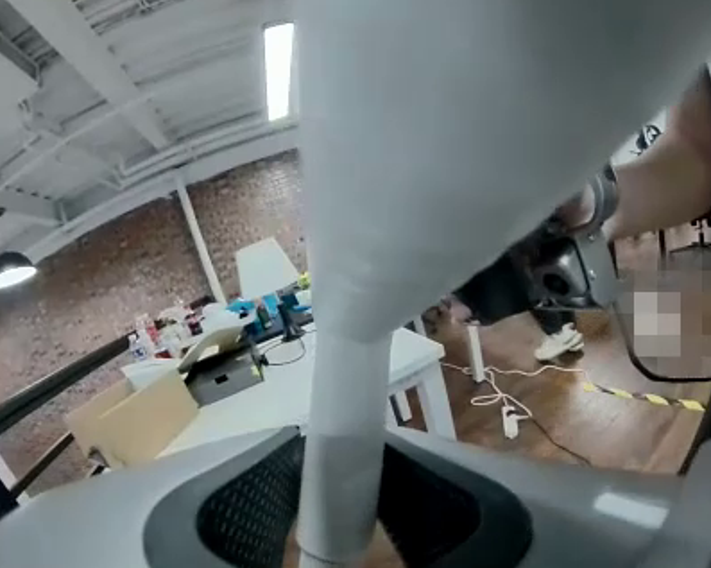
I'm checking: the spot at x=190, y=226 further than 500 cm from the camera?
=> No.
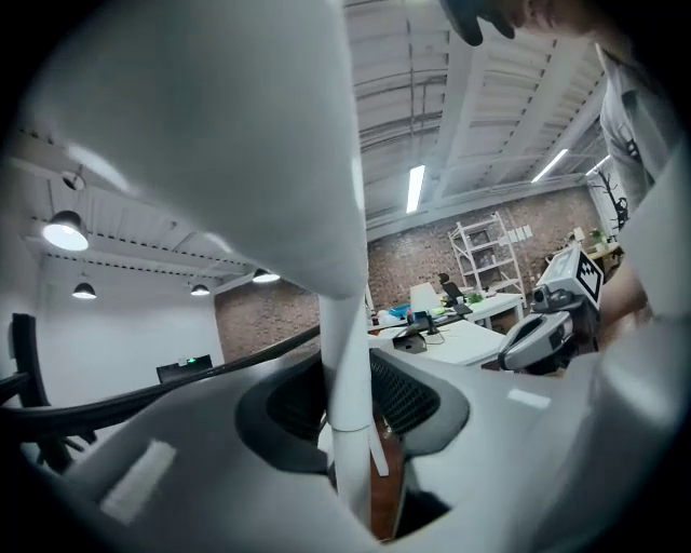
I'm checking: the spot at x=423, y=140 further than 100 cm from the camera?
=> Yes.
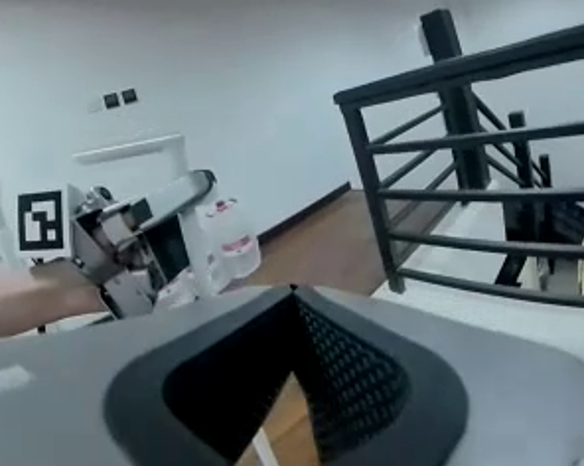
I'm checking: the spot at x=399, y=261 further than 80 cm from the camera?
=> Yes.
